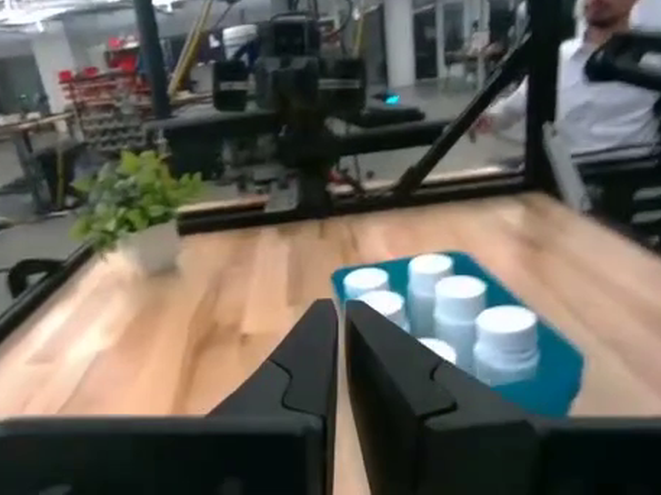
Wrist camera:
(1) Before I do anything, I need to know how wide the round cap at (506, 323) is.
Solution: 3.2 cm, roughly.
